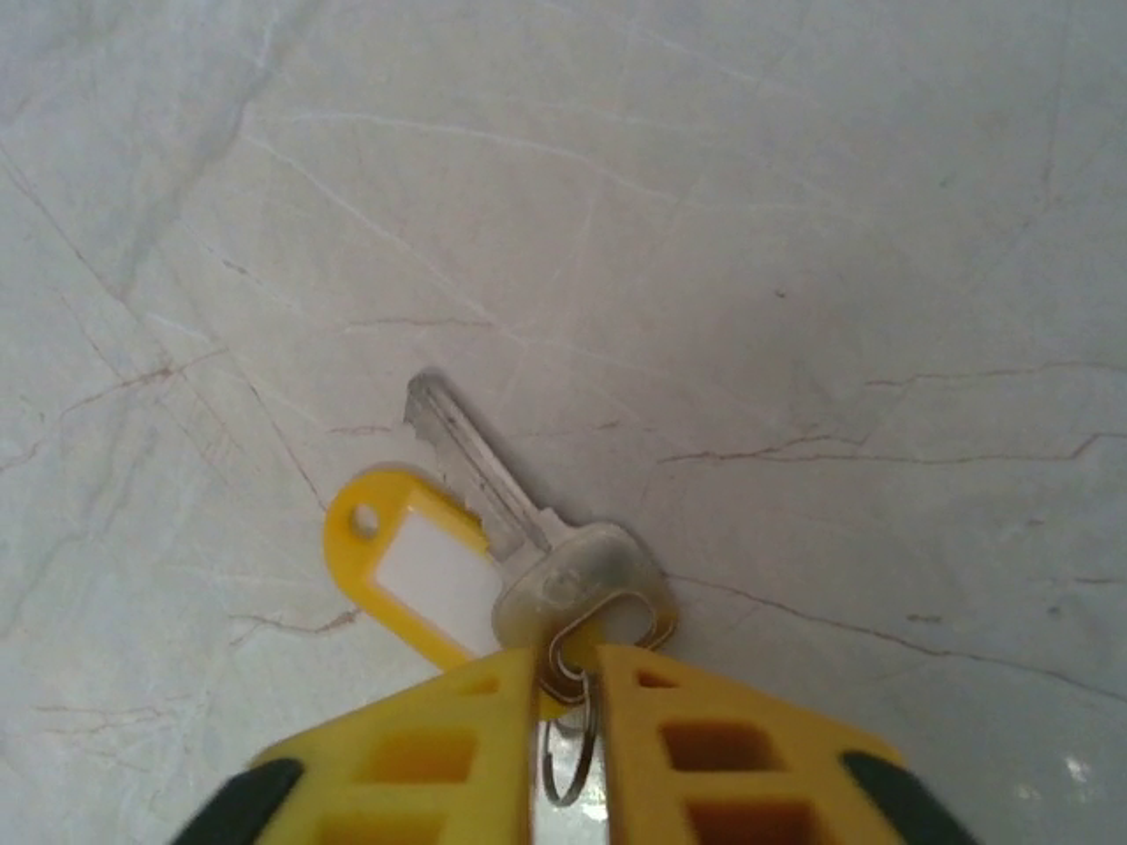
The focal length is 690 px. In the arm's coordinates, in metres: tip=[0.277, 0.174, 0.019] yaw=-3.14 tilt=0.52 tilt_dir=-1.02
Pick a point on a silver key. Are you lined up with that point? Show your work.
Silver key: pixel (566, 571)
Spot straight below the gripper: (579, 667)
Error right in the picture ≈ -0.002 m
Error up in the picture ≈ 0.014 m
Picture right, in the arm's axes = (cos(yaw), sin(yaw)) = (cos(-3.14), sin(-3.14)) = (-1.000, -0.002)
Picture up, in the arm's axes = (-sin(yaw), cos(yaw)) = (0.002, -1.000)
Move = error right × picture right + error up × picture up = -0.002 × (-1.000, -0.002) + 0.014 × (0.002, -1.000) = (0.002, -0.014) m
Target = tip + move = (0.277, 0.174) + (0.002, -0.014) = (0.279, 0.160) m
Distance to move = √(0.002² + (-0.014)²) = 0.014 m
Lined up (within 0.02 m)? 0.014 < 0.02, so yes
